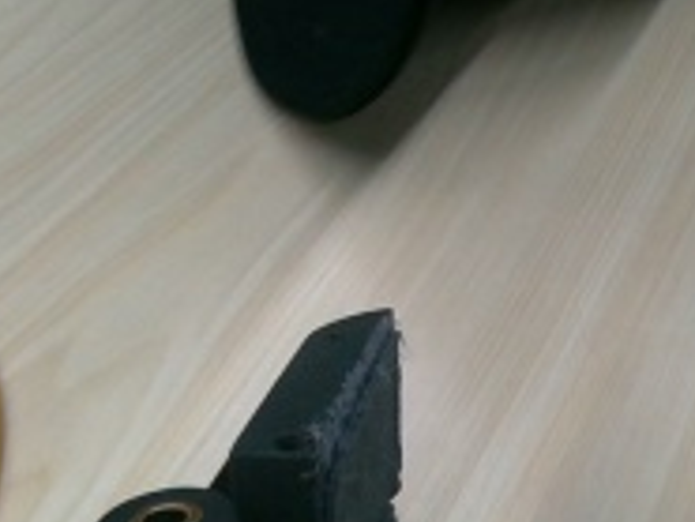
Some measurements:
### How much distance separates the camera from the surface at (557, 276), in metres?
The surface at (557, 276) sits about 0.216 metres away.

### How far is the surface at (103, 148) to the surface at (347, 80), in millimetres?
Roughly 80 millimetres.

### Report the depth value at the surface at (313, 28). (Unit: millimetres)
Maybe 260 millimetres.

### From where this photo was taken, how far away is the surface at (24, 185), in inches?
Estimated at 10.5 inches.

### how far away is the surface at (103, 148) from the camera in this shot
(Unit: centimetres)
It's 27.4 centimetres away.

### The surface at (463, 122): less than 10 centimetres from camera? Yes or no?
No

